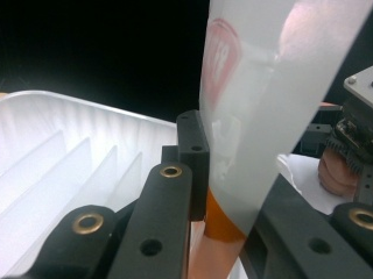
<question>When you look at this picture and think about how far things are from the camera, which would you say is nearer, point x=370, y=196 or point x=196, y=169? Answer in a sentence.</question>
<answer>Point x=196, y=169 is closer.</answer>
<question>how far away is point x=47, y=108 from the camera in this shot
In cm, please. Answer in a sentence.</question>
<answer>The depth is 22.6 centimeters.</answer>
<question>Not the pixel distance, the real one: how far is point x=47, y=108 from point x=262, y=167, in cm? Tell me briefly.</question>
<answer>Roughly 22.2 centimeters.</answer>
<question>What's the depth to point x=87, y=221, in cm? Tell me briefly.</question>
<answer>Around 6.0 centimeters.</answer>
